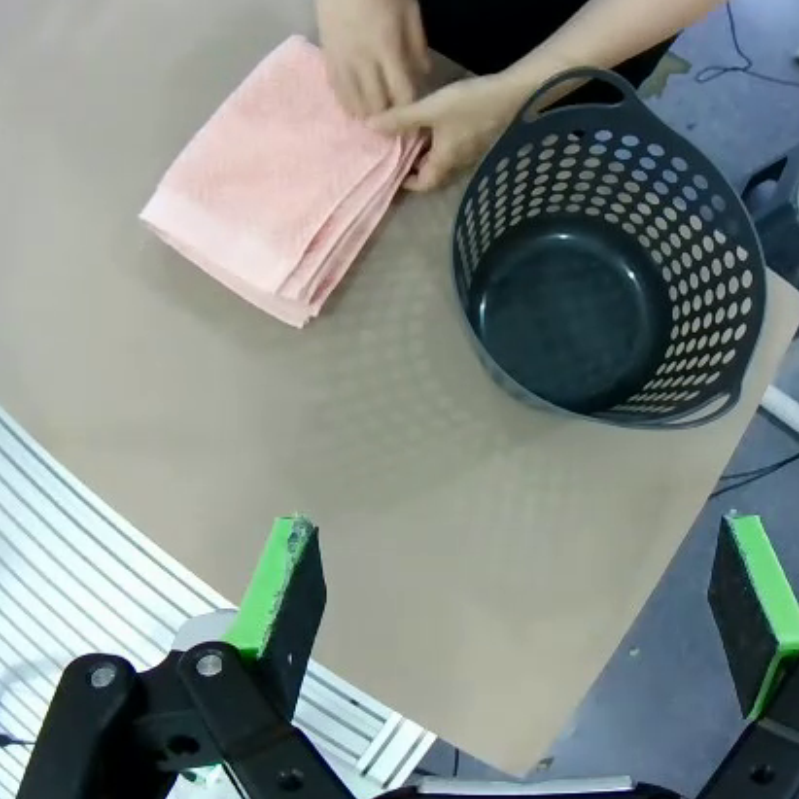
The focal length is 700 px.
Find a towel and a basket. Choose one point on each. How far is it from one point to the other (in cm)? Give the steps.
Towel: pixel (271, 201), depth ≈ 63.8 cm
Basket: pixel (609, 251), depth ≈ 71.3 cm
Gap in the image plane ≈ 33.3 cm
Depth gap = 71.3 − 63.8 = 7.5 cm
Distance = √(gap in the image plane² + depth gap²) = √(33.3² + 7.5²) = 34.1 cm
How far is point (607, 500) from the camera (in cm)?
67.9
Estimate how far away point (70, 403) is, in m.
0.637
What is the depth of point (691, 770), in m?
1.493
